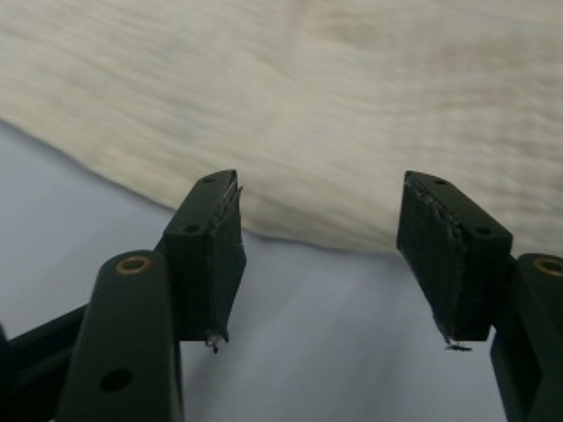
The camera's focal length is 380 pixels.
**Question:** Farther one, the cream cloth at pixel (416, 97) or the spot at (386, 213)?
**Answer:** cream cloth at pixel (416, 97)

**Question:** Can you tell if the spot at (217, 139) is more than 340 mm away from the camera?
**Answer:** no

**Question:** Work out which of the spot at (108, 271) and the spot at (109, 88) is closer to the camera.
**Answer:** spot at (108, 271)

**Question:** distance camera the spot at (36, 78)
Report lengths in mm.
**Answer:** 152

**Question:** Measure the straight-line distance from the spot at (108, 271) to the cream cloth at pixel (416, 97). Report lengths in mm.
**Answer:** 146

